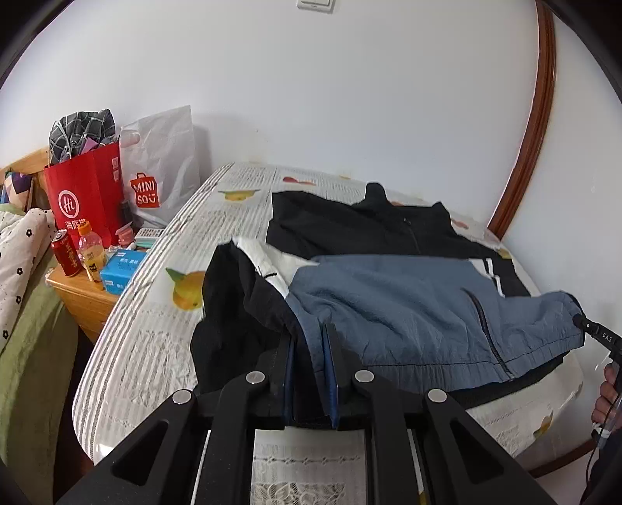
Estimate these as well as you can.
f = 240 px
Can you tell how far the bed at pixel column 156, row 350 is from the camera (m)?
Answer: Approx. 0.169 meters.
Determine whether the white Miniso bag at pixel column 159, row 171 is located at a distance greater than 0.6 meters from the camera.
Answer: No.
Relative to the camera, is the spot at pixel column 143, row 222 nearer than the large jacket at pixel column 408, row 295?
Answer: No.
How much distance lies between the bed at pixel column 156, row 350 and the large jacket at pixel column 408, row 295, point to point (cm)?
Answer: Approx. 24.1 centimeters.
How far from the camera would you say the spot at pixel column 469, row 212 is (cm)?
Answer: Approx. 65.5 centimeters.
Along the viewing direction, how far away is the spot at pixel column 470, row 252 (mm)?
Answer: Approx. 394 millimeters.
